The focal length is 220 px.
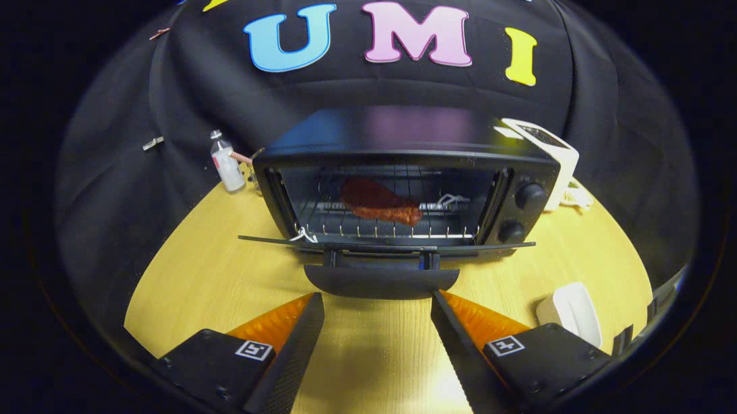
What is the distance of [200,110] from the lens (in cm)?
58.3

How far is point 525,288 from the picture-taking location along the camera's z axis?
224mm

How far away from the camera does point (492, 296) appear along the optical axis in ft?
0.740

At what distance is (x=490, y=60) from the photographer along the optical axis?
1.698ft

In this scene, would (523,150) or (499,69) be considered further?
(499,69)

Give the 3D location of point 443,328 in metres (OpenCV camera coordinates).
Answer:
(0.045, 0.084, 0.109)

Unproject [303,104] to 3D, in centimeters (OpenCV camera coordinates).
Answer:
(-22.3, -39.9, 65.5)

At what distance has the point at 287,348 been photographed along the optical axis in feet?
0.247

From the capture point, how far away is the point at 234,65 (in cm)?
51.0

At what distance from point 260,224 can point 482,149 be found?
0.380 metres

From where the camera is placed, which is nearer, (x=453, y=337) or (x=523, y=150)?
(x=453, y=337)

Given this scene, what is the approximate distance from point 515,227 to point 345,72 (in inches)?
27.42

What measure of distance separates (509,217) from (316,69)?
72.6 centimetres

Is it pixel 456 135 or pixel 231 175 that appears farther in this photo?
pixel 231 175

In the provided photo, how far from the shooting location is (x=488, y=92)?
0.603 m

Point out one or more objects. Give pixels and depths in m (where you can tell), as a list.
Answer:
- white box-like appliance (553, 152)
- wire rack (395, 226)
- white cord (576, 198)
- wooden table (205, 279): 0.267 m
- black cloth wall (111, 179)

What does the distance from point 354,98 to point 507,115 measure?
0.577 metres

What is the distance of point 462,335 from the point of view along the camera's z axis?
84 mm
